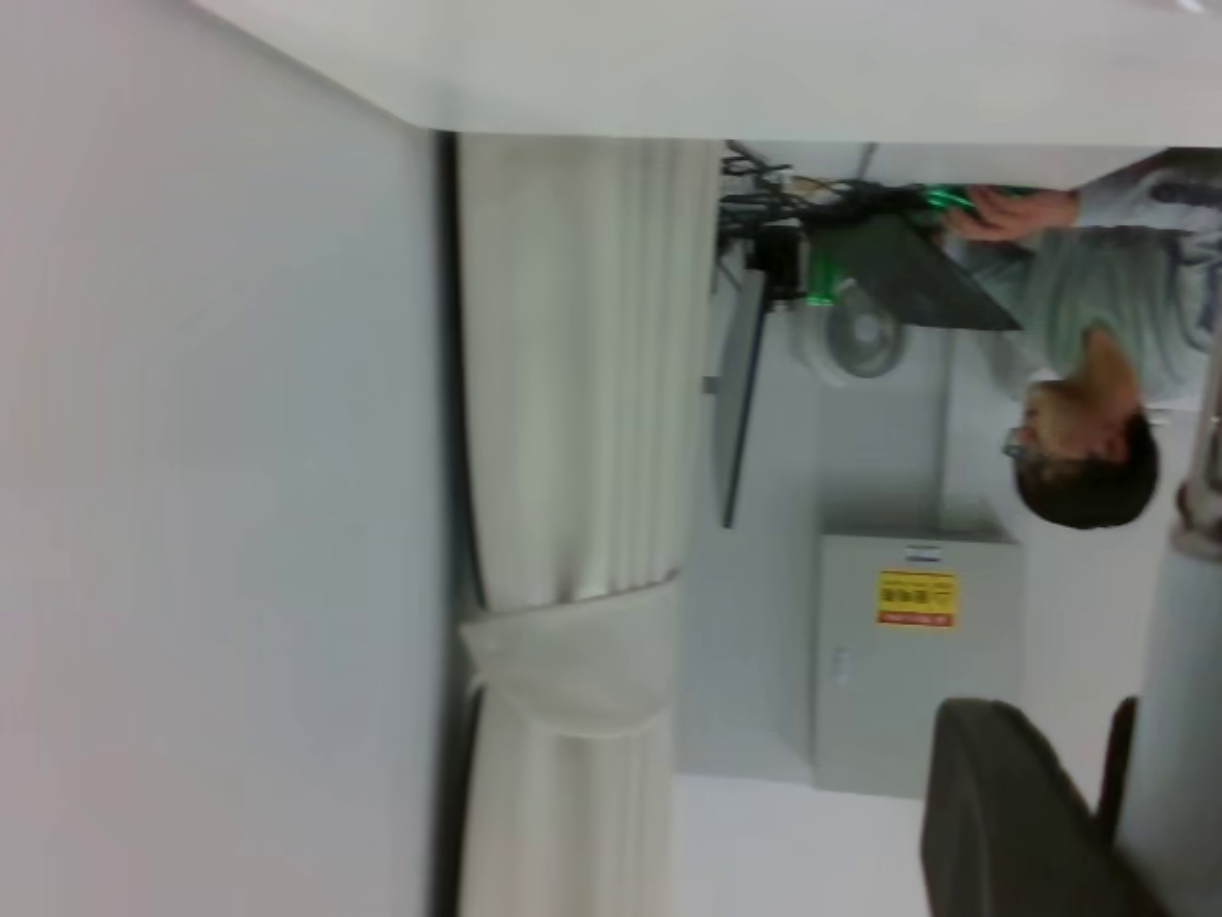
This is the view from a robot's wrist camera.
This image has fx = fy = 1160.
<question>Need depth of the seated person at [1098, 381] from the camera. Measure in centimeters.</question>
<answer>213.0</answer>
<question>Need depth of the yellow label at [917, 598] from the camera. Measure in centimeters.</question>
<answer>353.2</answer>
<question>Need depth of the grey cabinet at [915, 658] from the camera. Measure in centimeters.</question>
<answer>355.7</answer>
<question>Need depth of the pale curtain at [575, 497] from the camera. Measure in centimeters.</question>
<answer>83.7</answer>
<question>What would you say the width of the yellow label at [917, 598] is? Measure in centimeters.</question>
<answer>17.0</answer>
